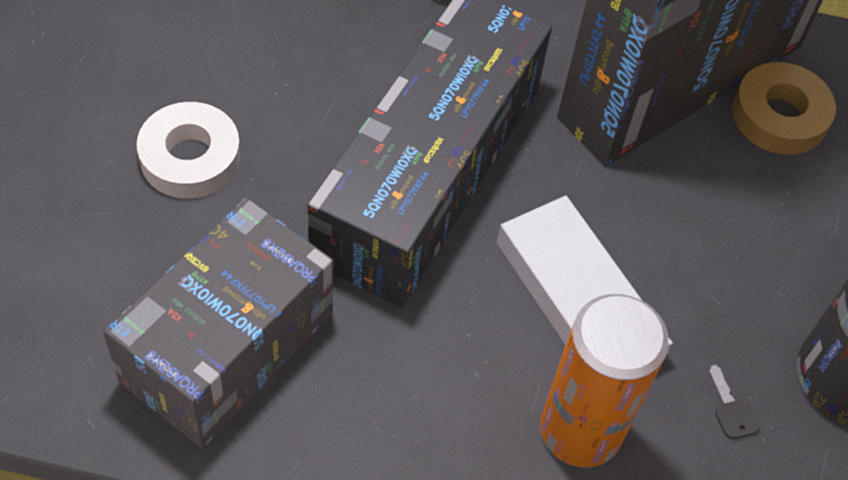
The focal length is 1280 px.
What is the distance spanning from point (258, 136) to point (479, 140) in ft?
0.572

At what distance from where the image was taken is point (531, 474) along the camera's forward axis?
794 mm

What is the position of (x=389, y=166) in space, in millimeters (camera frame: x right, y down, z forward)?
(-22, -47, 822)

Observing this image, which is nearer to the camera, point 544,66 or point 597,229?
point 597,229

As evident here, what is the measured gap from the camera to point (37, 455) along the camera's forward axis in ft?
2.558

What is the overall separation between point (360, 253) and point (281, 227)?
5.6 centimetres

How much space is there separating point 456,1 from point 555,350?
25.7cm

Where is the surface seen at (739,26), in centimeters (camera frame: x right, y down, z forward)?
(21.9, -14.8, 88.6)

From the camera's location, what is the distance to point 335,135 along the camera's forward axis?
922 millimetres

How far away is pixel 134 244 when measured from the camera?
0.863 meters

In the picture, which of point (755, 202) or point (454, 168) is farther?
point (755, 202)

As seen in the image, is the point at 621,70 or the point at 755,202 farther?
the point at 755,202

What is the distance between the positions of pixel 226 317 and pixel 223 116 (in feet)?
0.643

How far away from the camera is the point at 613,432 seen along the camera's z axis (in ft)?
2.467

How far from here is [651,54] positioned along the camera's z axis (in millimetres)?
826

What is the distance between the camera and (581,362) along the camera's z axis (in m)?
0.697

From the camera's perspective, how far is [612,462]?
802 mm
